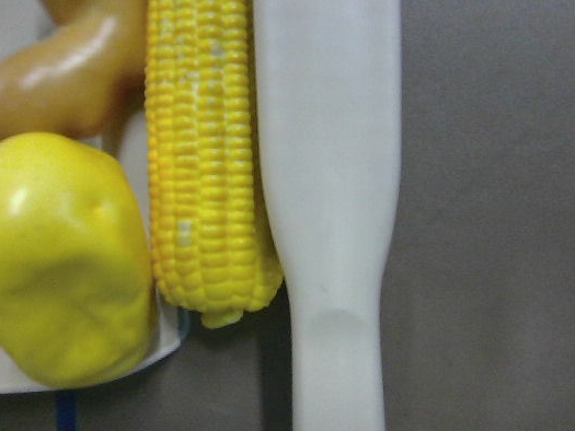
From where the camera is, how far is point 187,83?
0.17 m

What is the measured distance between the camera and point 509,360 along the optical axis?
0.648 ft

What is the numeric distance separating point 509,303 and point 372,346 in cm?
8.8

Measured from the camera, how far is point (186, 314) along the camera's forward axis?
0.21 meters

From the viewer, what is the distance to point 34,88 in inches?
6.72

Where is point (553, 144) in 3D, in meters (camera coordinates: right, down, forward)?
(0.100, -0.026, 0.188)

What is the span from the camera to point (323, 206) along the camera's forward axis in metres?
0.13

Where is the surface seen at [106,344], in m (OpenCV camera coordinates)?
(-0.064, 0.046, 0.182)

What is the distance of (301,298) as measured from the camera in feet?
0.45

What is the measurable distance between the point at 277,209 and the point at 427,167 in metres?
0.08

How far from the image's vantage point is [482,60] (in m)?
0.19

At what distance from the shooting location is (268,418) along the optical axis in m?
0.21

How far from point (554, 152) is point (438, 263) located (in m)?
0.06

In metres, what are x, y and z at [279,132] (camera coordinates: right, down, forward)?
(-0.002, -0.022, 0.136)

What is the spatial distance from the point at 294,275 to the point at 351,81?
53 mm

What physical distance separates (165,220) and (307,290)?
0.06 metres

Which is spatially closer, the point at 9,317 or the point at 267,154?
the point at 267,154

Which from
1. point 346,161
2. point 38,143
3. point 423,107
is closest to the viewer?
point 346,161

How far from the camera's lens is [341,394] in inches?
5.22

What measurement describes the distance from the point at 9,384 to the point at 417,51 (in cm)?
21.8

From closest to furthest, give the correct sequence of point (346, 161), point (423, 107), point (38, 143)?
point (346, 161) → point (38, 143) → point (423, 107)

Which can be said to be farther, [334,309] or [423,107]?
[423,107]

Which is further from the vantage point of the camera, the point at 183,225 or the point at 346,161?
the point at 183,225
